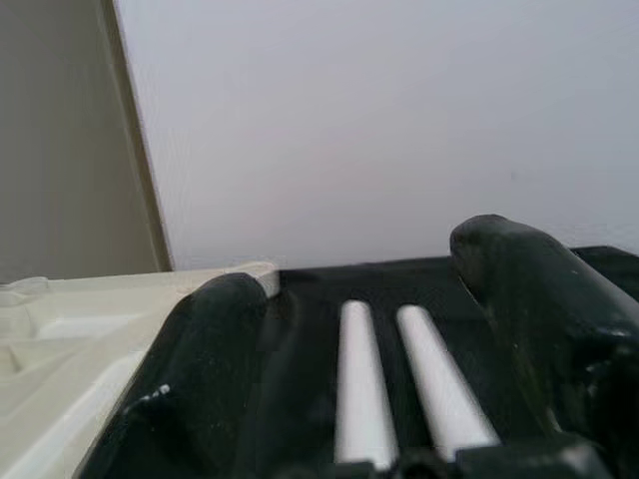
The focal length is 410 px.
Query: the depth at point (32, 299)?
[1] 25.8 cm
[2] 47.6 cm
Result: [2] 47.6 cm
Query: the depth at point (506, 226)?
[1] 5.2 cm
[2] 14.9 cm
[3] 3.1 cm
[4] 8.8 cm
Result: [4] 8.8 cm
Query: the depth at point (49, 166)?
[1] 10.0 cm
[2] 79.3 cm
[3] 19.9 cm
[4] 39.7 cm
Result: [2] 79.3 cm
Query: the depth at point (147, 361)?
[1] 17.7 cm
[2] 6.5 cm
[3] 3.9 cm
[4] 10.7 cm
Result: [2] 6.5 cm
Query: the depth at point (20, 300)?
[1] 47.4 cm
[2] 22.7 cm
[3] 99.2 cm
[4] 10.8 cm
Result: [1] 47.4 cm
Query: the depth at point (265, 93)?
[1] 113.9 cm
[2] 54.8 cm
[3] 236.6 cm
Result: [2] 54.8 cm
